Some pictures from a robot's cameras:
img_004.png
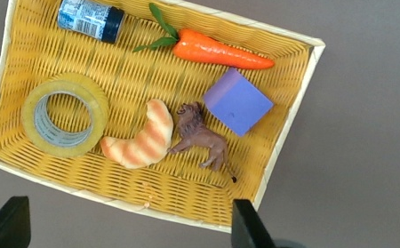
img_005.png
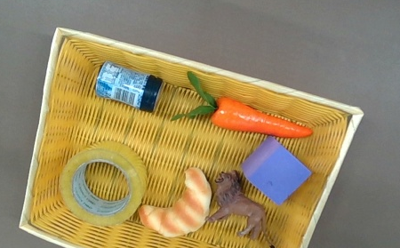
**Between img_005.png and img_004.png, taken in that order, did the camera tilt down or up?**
Down.

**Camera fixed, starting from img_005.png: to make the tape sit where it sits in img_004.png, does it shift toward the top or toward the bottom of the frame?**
Toward the top.

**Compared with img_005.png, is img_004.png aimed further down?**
Yes.

